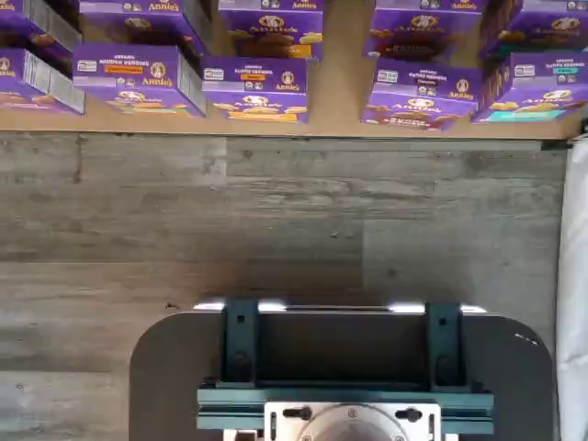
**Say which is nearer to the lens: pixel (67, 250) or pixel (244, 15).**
pixel (244, 15)

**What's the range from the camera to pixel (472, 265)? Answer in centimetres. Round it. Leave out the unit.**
99

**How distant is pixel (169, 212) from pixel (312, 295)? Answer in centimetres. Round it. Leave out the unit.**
30

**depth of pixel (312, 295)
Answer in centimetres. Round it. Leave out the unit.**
99

